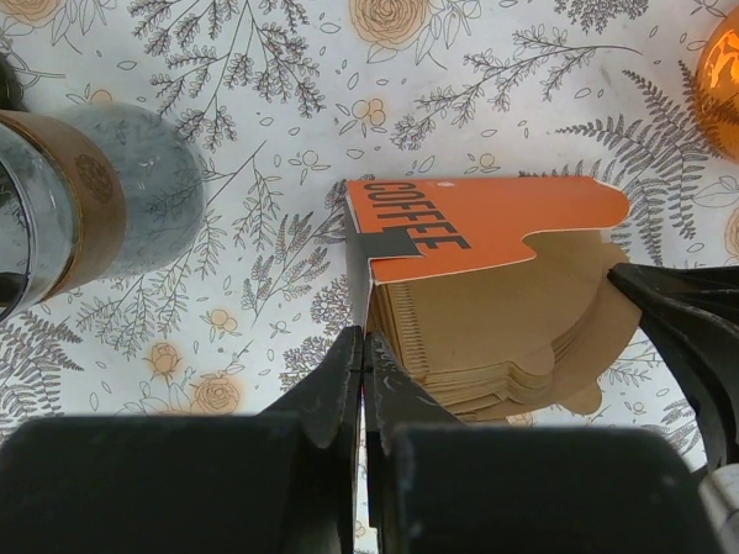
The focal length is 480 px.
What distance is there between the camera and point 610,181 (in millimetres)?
260

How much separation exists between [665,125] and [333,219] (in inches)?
7.21

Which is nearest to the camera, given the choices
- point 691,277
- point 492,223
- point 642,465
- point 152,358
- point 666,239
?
point 642,465

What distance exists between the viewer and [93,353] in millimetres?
288

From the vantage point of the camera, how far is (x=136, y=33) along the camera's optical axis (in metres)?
0.243

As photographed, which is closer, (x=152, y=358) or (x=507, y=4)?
(x=507, y=4)

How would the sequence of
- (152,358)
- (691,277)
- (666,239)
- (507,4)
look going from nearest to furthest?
(691,277) → (507,4) → (666,239) → (152,358)

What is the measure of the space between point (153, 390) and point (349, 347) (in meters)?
0.217

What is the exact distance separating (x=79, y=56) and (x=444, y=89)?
0.190 m

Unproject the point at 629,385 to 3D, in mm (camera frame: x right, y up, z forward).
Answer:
(158, -66, 290)

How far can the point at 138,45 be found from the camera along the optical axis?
0.802 ft

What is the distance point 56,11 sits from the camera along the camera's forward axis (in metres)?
0.241

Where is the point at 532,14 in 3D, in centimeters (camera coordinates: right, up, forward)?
(8.2, 13.2, 23.9)

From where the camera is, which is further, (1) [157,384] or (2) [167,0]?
(1) [157,384]

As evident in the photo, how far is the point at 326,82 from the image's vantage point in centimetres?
24.8

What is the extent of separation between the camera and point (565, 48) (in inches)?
9.57

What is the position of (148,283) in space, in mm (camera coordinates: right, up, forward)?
(-128, -4, 277)

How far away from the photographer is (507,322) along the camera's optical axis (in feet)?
0.582

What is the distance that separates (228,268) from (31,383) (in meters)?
0.148

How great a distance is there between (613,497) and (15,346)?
0.346 metres

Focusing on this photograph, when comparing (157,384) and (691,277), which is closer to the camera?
(691,277)

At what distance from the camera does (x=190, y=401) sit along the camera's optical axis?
0.967ft

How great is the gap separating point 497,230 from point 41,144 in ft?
0.510
